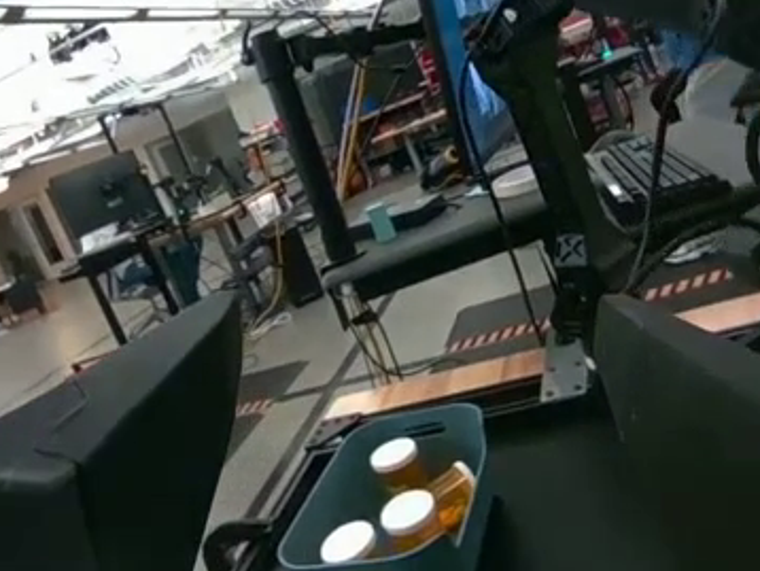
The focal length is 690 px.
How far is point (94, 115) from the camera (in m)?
5.196
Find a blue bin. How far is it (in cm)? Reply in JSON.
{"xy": [347, 495], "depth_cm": 64.1}
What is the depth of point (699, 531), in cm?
8.0
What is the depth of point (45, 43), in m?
5.038
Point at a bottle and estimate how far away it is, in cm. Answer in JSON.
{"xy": [408, 516], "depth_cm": 53.1}
